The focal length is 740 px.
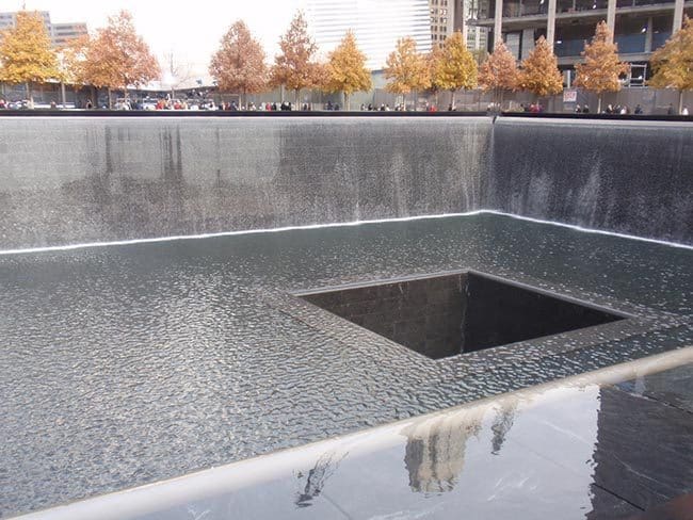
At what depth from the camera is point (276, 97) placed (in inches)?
1318

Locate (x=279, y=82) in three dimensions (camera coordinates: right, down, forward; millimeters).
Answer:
(-2293, -6110, 25500)

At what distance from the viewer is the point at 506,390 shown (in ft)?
16.7

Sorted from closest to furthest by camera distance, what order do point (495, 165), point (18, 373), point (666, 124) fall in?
point (18, 373)
point (666, 124)
point (495, 165)

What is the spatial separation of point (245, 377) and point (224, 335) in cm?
107

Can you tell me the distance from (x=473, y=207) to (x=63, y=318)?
9379 mm

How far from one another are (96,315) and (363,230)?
19.5 feet

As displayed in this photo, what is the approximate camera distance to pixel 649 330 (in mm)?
6488

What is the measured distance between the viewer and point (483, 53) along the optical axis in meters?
47.0

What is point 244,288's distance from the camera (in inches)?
316

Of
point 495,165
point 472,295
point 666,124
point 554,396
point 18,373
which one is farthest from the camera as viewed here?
point 495,165

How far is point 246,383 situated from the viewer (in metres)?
5.30

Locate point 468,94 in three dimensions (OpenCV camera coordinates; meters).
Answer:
(4.99, -6.78, 30.30)

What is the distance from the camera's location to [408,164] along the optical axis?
13938 millimetres

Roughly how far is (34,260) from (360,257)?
4244 millimetres

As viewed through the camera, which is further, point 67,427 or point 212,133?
point 212,133

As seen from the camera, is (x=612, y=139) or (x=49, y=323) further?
(x=612, y=139)

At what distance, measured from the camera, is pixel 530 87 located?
2852 centimetres

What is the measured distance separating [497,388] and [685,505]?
12.4ft

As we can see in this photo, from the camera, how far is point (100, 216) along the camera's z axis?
10969 millimetres

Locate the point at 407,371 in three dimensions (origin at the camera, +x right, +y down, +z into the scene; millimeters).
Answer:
(452, 821, 5461)

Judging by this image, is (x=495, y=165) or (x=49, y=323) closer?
(x=49, y=323)

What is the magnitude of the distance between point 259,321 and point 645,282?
14.9 ft
